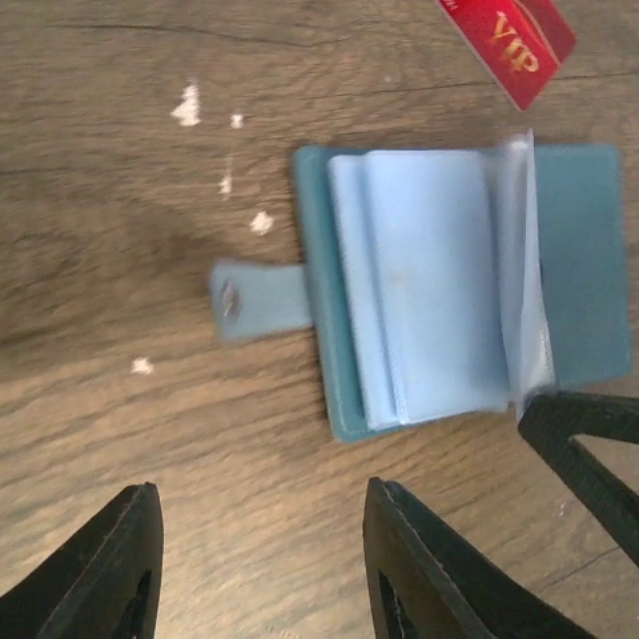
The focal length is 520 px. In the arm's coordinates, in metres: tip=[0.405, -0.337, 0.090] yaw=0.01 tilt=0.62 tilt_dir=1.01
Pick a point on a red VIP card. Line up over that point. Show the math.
Red VIP card: pixel (523, 40)
Spot straight below the gripper: (176, 450)
Error right in the picture ≈ 0.153 m
Error up in the picture ≈ 0.169 m
Picture right, in the arm's axes = (cos(yaw), sin(yaw)) = (cos(0.01), sin(0.01)) = (1.000, 0.010)
Picture up, in the arm's axes = (-sin(yaw), cos(yaw)) = (-0.010, 1.000)
Move = error right * picture right + error up * picture up = 0.153 * (1.000, 0.010) + 0.169 * (-0.010, 1.000) = (0.151, 0.171) m
Target = tip + move = (0.405, -0.337) + (0.151, 0.171) = (0.556, -0.166) m
Length of the move = sqrt(0.151^2 + 0.171^2) = 0.228 m
Lined up before moving (within 0.02 m)? 0.228 >= 0.02, so no
